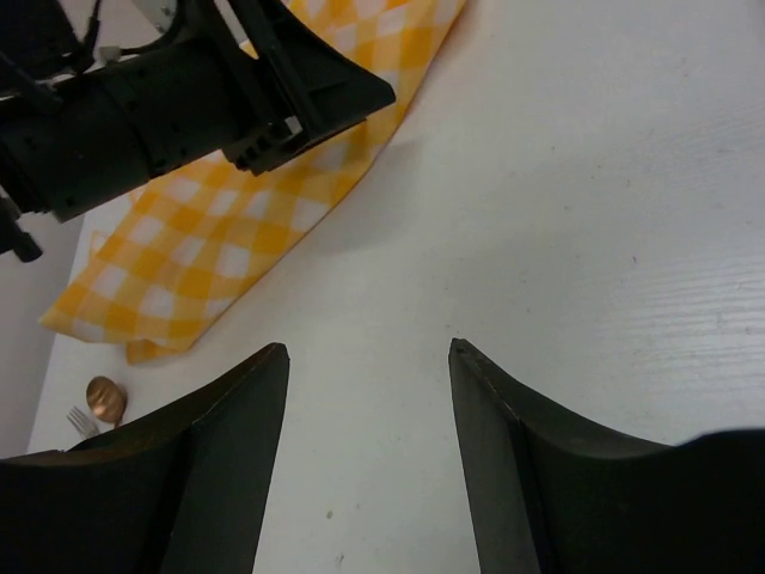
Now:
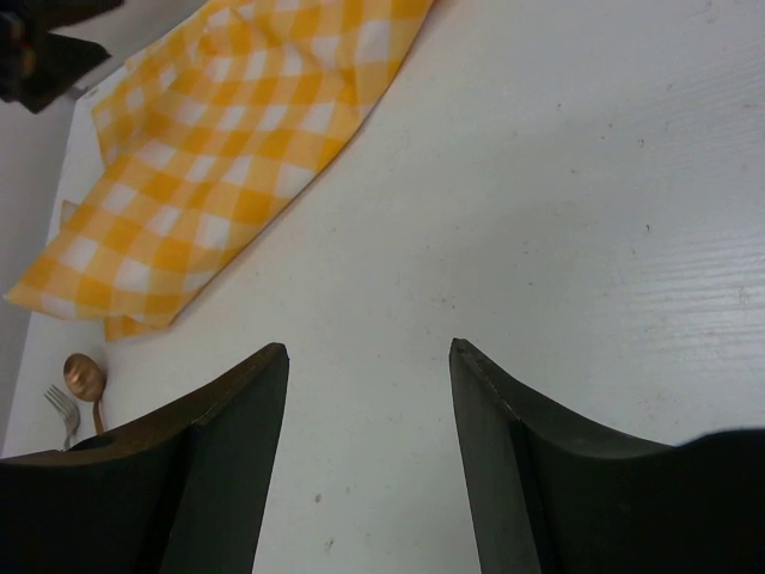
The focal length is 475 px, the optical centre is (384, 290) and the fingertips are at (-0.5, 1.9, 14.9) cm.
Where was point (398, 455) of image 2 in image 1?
[405, 472]
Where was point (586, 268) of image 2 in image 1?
[579, 297]
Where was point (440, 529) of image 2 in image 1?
[445, 542]
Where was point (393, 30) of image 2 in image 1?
[401, 77]
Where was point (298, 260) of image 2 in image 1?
[312, 287]
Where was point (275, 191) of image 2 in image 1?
[291, 224]
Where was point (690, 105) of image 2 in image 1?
[670, 150]
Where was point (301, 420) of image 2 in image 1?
[313, 439]
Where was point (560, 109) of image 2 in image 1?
[553, 151]
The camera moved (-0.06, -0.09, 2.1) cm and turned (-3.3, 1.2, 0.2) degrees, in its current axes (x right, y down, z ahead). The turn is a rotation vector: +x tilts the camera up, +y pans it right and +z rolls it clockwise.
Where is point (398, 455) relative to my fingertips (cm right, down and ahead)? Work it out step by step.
Match in image 1: (405, 472)
Lens distortion: small
Without the rotation = (405, 472) rotated by (3.3, -1.2, -0.2) degrees = (395, 441)
Shift in y = 441 − 455 = -14 px
Pixels from centre = 441 − 290 = 151 px
Depth = (focal length × move down − pixels from centre × move ahead) / shift = (475 × (-0.09) − 151 × 2.1) / (-14) = (-42.75 − 317.1) / (-14) = -359.85 / (-14) = 25.7 cm
Right of the camera = (x − centre x) × depth / focal length = (398 − 384) × 25.7 / 475 = 0.8 cm
Down from the camera = (y − centre y) × depth / focal length = (455 − 290) × 25.7 / 475 = 8.9 cm
From the fingertips = (right, down, depth) − fingertips = (0.8, 8.9, 25.7) − (-0.5, 1.9, 14.9) = (1.3, 7.0, 10.8) cm
Between the fingers? no
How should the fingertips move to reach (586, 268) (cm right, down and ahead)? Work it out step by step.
Match in image 1: (579, 297)
Lens distortion: small
Without the rotation = (579, 297) rotated by (3.3, -1.2, -0.2) degrees = (568, 269)
Shift in x = 568 − 586 = -18 px
Pixels from centre = 568 − 384 = 184 px
Depth = (focal length × move right − pixels from centre × move ahead) / shift = (475 × (-0.06) − 184 × 2.1) / (-18) = (-28.5 − 386.4) / (-18) = -414.9 / (-18) = 23.0 cm
Right of the camera = (x − centre x) × depth / focal length = (586 − 384) × 23.0 / 475 = 9.8 cm
Down from the camera = (y − centre y) × depth / focal length = (268 − 290) × 23.0 / 475 = -1.1 cm
From the fingertips = (right, down, depth) − fingertips = (9.8, -1.1, 23.0) − (-0.5, 1.9, 14.9) = (10.3, -3.0, 8.1) cm
Between the fingers? no
